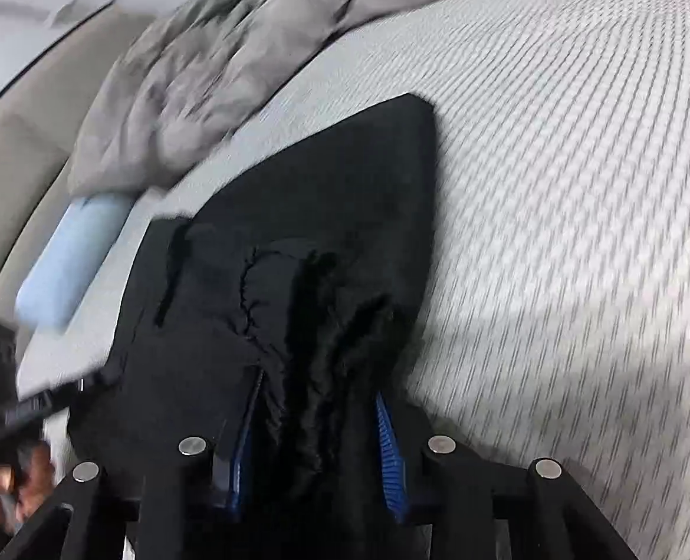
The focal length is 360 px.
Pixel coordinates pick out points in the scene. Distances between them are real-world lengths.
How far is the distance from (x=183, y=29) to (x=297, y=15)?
0.476 m

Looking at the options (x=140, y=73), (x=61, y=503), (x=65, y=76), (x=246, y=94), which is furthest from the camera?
(x=65, y=76)

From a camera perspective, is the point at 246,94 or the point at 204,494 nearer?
the point at 204,494

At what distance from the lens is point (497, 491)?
62mm

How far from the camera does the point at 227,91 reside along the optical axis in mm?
592

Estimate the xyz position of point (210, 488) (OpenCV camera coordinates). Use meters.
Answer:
(-0.027, 0.044, 0.065)

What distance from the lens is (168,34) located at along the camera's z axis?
73.6cm

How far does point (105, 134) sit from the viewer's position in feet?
2.587

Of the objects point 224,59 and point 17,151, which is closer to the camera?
point 224,59

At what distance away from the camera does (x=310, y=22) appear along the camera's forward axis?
493 mm

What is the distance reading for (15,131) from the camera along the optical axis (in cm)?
96.3

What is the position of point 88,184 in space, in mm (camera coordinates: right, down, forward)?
(-694, -268, 802)

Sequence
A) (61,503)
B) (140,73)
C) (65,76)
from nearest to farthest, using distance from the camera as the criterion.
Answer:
(61,503), (140,73), (65,76)

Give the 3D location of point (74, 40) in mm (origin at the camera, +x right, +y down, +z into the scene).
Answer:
(-1337, -1248, 1182)

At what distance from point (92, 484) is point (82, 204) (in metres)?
1.045

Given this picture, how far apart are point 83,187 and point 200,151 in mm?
462

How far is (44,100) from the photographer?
106.4 cm

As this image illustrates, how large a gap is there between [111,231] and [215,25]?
0.602 m

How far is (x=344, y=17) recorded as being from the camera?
1.603 ft

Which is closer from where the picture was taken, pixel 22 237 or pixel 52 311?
pixel 52 311

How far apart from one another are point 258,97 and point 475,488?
641mm

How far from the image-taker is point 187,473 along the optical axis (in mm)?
65
